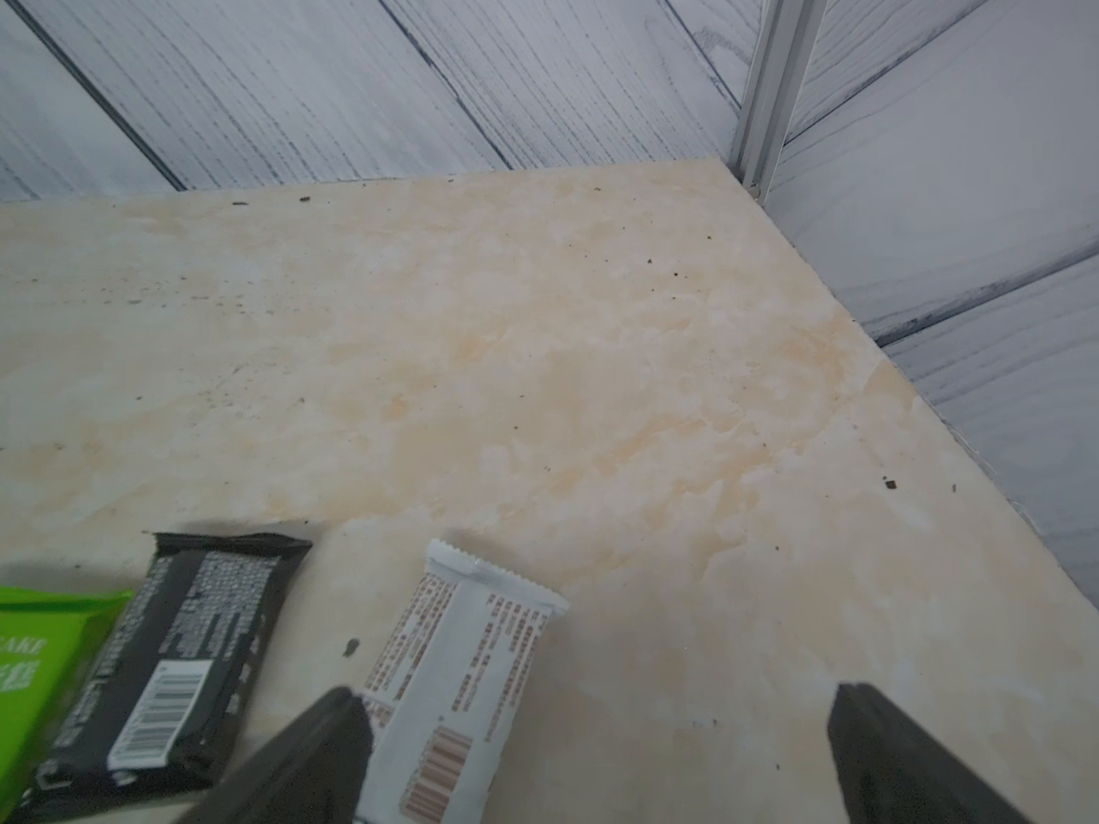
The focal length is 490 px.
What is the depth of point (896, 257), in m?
0.34
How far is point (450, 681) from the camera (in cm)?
14.6
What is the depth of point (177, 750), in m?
0.13
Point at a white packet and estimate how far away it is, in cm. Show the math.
Location: (442, 692)
Opposite edges: (373, 669), (510, 727)
Size in the image = √((510 − 373)² + (727 − 669)²) = 149 px
True size ≈ 4.5 cm
Depth = focal length × true size ÷ size in the image = 490 × 4.5 ÷ 149 = 14.8 cm
